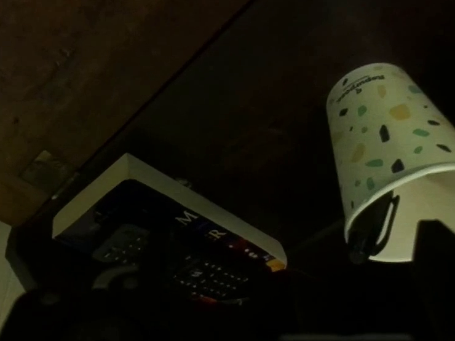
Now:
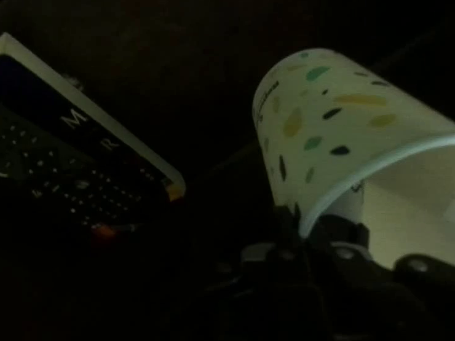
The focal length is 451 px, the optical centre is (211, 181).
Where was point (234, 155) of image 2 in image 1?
[333, 226]
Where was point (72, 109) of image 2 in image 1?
[185, 210]
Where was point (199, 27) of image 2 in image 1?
[299, 130]
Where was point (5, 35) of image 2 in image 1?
[126, 155]
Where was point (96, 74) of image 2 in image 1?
[203, 175]
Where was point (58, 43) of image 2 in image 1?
[170, 155]
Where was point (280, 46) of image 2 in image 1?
hidden
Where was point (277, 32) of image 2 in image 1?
hidden
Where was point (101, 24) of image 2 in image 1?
[208, 137]
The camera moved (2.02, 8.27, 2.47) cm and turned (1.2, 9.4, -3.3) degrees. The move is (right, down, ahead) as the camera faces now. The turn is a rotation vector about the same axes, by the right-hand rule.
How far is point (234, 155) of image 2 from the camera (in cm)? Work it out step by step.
In image 1: (333, 226)
Lens distortion: small
With the camera's turn undone = (333, 226) rotated by (-1.2, -9.4, 3.3) degrees = (254, 239)
Shift in y = 239 − 155 = 84 px
Pixels from centre = 239 − 181 = 58 px
Depth = (focal length × move down − pixels from centre × move ahead) / shift = (451 × 8.27 − 58 × 2.47) / 84 = (3729.77 − 143.26) / 84 = 3586.51 / 84 = 42.7 cm
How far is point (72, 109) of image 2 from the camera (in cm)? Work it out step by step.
In image 1: (185, 210)
Lens distortion: small
With the camera's turn undone = (185, 210) rotated by (-1.2, -9.4, 3.3) degrees = (107, 217)
Shift in y = 217 − 109 = 108 px
Pixels from centre = 217 − 181 = 36 px
Depth = (focal length × move down − pixels from centre × move ahead) / shift = (451 × 8.27 − 36 × 2.47) / 108 = (3729.77 − 88.92) / 108 = 3640.85 / 108 = 33.7 cm
